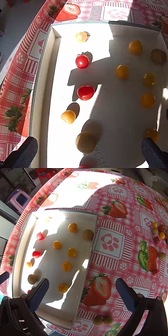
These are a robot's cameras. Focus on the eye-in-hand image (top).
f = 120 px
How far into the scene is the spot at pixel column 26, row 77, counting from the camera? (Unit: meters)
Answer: Maybe 0.196 metres.
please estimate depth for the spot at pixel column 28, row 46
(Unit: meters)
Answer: Roughly 0.202 metres.
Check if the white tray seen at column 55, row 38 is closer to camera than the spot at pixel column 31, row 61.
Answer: nope
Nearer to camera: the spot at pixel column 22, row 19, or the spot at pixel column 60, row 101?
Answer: The spot at pixel column 60, row 101 is the nearer one.
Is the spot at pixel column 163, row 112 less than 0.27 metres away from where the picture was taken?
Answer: yep
